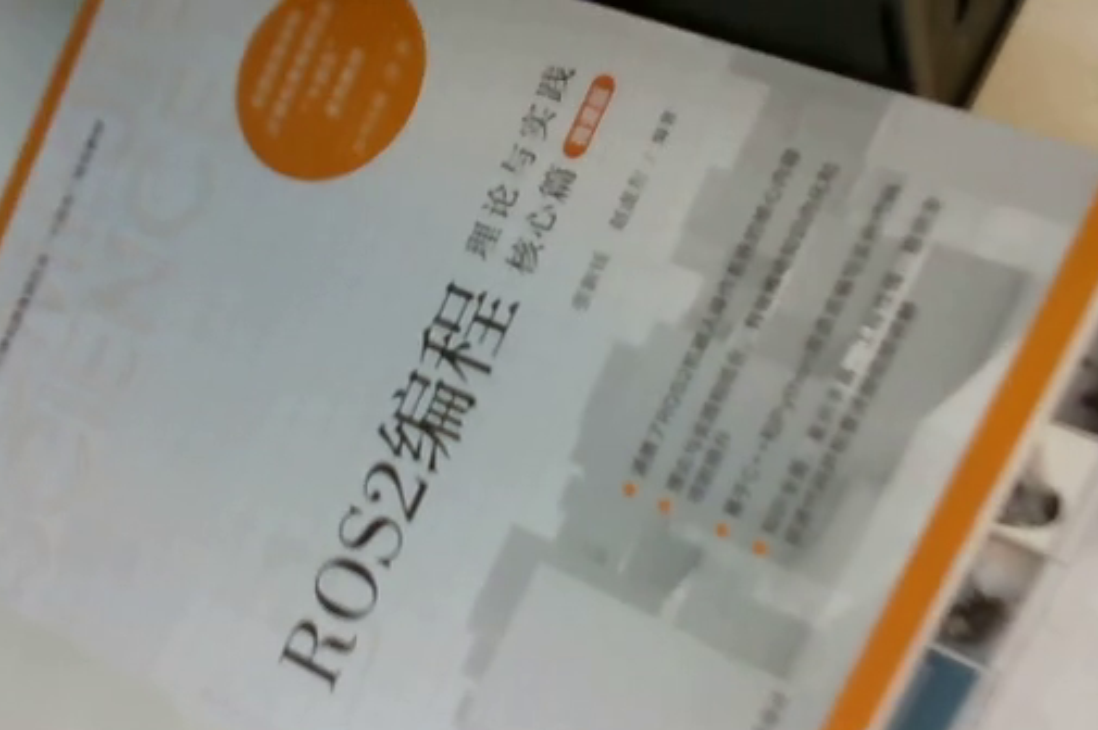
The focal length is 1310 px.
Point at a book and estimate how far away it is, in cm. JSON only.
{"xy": [525, 400], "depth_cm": 28.0}
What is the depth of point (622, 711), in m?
0.266
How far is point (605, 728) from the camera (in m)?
0.266
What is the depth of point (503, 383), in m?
0.282
